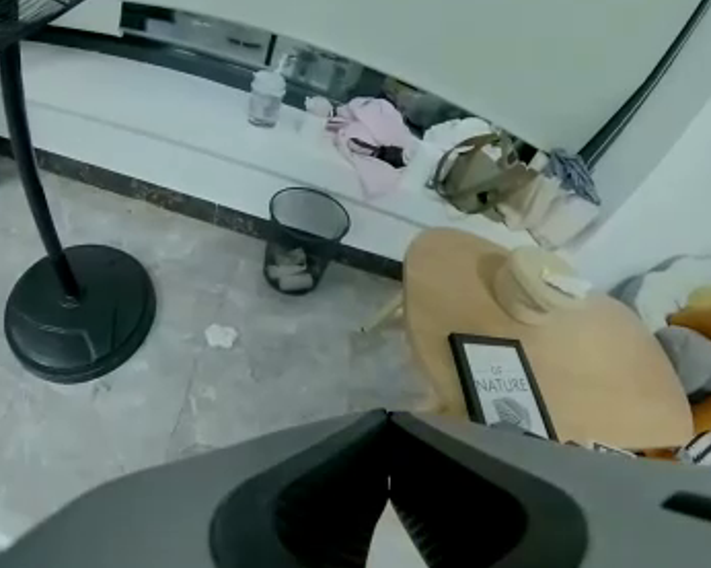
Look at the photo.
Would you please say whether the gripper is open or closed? The gripper appears to be closed, with its fingertips together.
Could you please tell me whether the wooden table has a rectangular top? No, it's rounded.
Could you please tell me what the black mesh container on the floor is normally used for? Holding rubbish
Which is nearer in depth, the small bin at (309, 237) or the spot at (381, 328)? The small bin at (309, 237).
